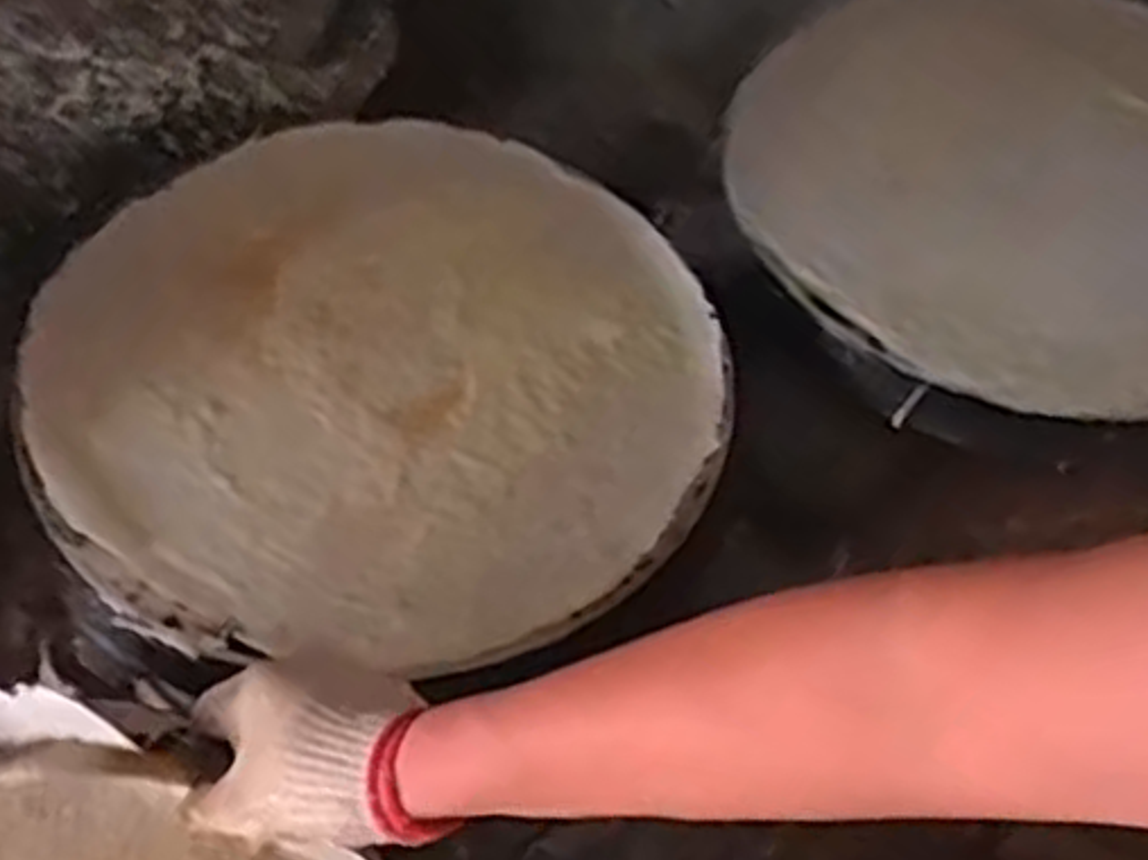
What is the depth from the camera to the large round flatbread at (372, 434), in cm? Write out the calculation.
Edge pixels: (13, 398), (732, 398)
Physical size across the line of sight ≈ 39.6 cm
Apparent size = 732 - 13 = 719 px
Focal length ≈ 1380 px
Depth = focal length · physical size / apparent size = 1380 · 39.6 / 719 = 76.0 cm
